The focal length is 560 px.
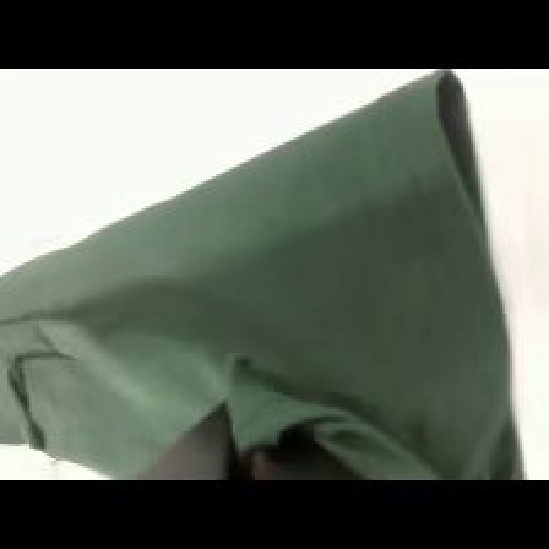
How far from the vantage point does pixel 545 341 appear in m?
0.17

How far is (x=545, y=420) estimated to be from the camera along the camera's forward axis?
0.18 metres

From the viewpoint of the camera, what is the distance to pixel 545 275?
165 mm
